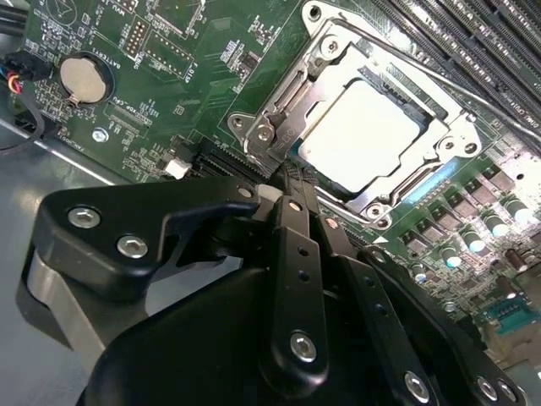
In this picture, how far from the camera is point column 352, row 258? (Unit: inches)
About 4.3 in from the camera.
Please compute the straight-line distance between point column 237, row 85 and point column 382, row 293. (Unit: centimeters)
10.5 cm
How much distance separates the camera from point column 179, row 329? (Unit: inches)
The depth is 2.5 in.
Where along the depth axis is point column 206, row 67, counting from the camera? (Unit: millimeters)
Estimated at 144 mm.
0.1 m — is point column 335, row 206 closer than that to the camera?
no
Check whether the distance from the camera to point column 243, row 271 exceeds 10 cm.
no
